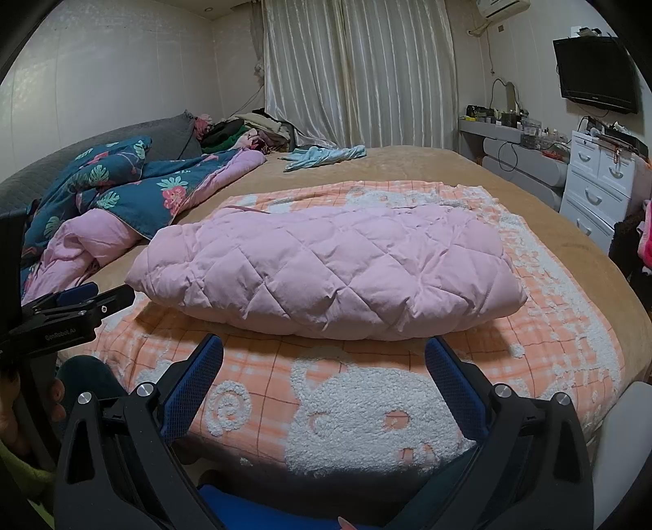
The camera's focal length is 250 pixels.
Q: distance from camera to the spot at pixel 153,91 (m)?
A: 1.453 meters
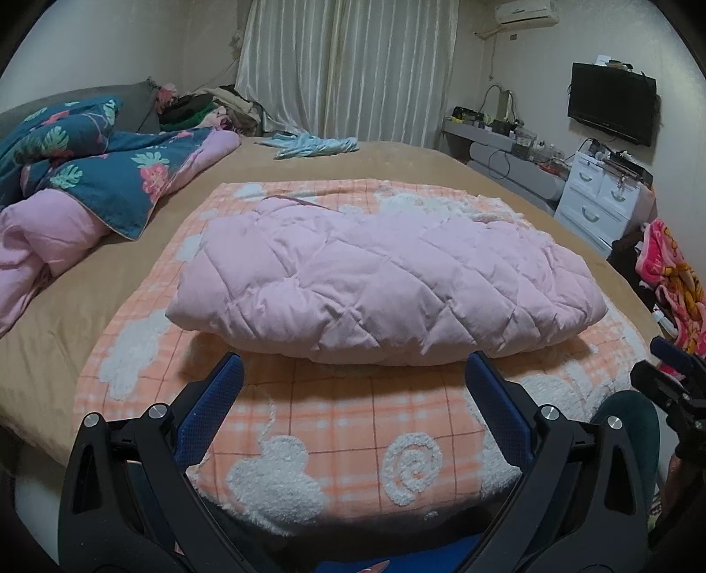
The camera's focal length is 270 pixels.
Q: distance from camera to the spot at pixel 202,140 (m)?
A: 1.065 meters
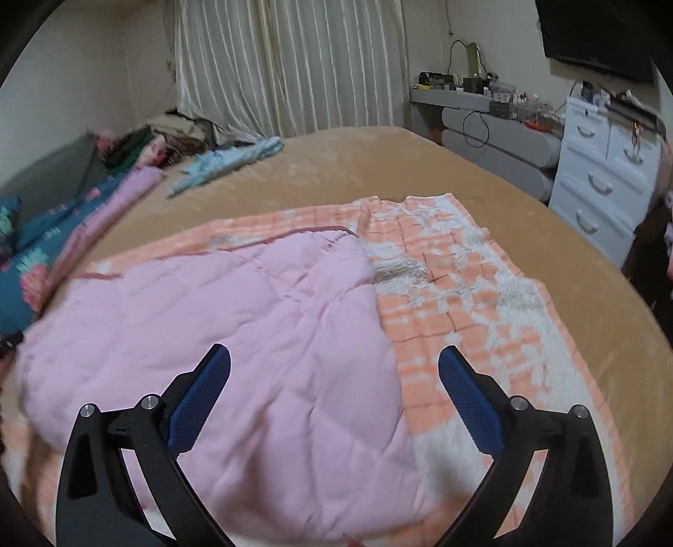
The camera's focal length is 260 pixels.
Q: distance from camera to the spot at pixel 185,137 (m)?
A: 1.632 meters
